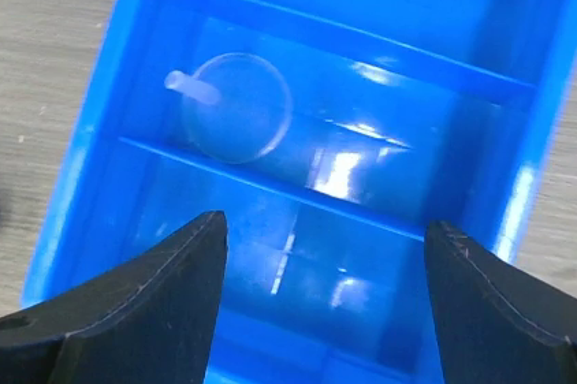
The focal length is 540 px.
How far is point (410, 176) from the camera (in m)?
0.31
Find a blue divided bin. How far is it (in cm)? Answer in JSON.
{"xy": [417, 3], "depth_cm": 30.7}
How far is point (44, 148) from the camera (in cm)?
32.6
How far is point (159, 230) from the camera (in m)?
0.32
